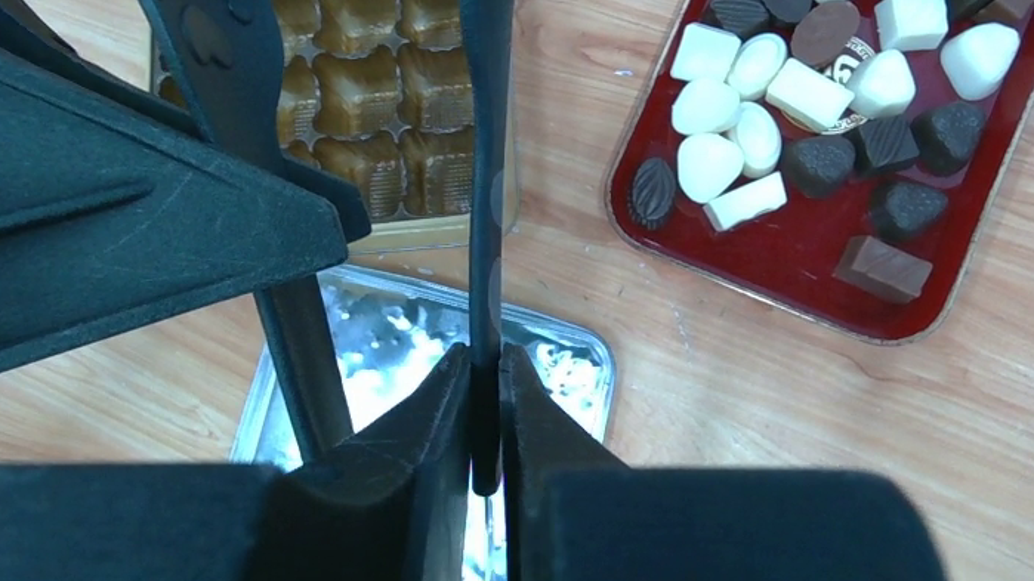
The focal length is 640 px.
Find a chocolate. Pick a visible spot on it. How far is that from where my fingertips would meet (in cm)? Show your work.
Where the fingertips would meet: at (487, 364), depth: about 14.9 cm
Chocolate: at (877, 268), depth: about 29.7 cm
Ahead = object depth - fingertip depth = 29.7 - 14.9 = 14.8 cm
Right of the fingertips: about 17.7 cm
Down from the fingertips: about -2.5 cm
Total distance = sqrt(ahead^2 + right^2 + down^2) = sqrt(14.8^2 + 17.7^2 + (-2.5)^2) = 23.2 cm
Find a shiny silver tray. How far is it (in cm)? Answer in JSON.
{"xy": [395, 314], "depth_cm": 34.5}
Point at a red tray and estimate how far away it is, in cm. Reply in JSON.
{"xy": [774, 257], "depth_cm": 32.0}
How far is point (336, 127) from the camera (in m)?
0.34
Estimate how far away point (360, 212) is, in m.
0.15
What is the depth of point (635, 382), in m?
0.32
